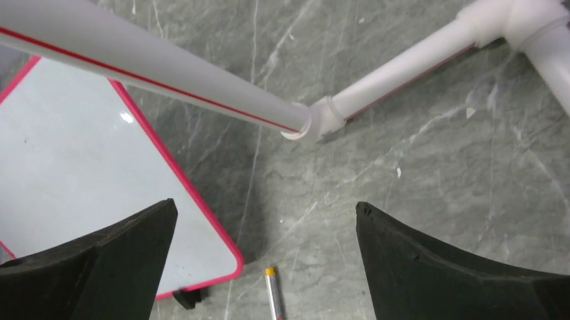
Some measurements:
Q: how far ahead of the gripper tips is the marker at <270, 274> along its axis
No need to be exact. Reply in plain English.
A: 0.04 meters or so.
